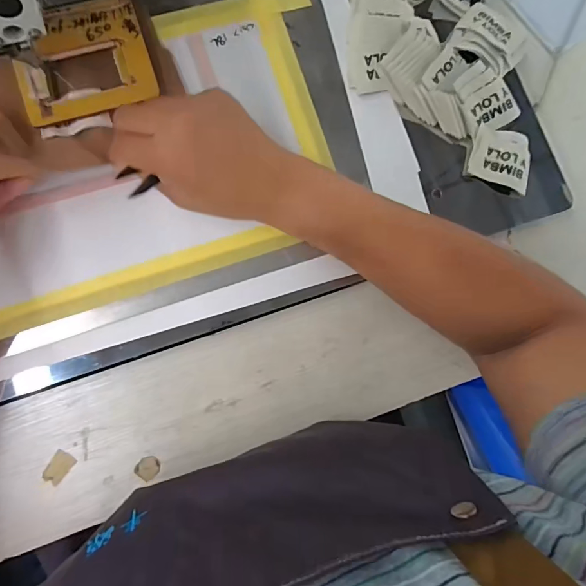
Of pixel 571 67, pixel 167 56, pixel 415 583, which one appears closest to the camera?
pixel 415 583

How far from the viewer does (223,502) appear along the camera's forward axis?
0.786 feet

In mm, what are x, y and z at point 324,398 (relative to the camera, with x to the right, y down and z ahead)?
(24, 89, 359)

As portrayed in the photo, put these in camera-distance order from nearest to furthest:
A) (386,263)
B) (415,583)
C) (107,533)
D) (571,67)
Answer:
1. (415,583)
2. (107,533)
3. (386,263)
4. (571,67)

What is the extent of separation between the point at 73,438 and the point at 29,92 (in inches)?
11.03

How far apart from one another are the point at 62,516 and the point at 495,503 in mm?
301

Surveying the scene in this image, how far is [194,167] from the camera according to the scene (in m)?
0.266

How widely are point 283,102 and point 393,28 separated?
0.116 metres

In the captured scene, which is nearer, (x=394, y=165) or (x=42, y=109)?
(x=42, y=109)

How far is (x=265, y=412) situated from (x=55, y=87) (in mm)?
326

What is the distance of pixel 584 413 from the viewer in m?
0.242

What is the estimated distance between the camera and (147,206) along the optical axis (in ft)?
1.112

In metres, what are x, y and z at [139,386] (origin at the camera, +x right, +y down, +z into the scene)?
(-0.129, 0.077, 0.335)

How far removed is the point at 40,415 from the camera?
1.037 feet

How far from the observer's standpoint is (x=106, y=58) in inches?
12.91

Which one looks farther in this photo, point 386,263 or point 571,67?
point 571,67

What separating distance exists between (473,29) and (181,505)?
1.522ft

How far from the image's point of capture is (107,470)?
12.68 inches

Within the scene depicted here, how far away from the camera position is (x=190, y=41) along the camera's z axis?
360 mm

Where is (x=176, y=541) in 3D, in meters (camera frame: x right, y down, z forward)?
(-0.064, 0.134, 0.220)

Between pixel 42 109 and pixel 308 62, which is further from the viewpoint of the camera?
pixel 308 62

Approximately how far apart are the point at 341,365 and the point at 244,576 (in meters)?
0.200

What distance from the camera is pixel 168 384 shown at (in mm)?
340
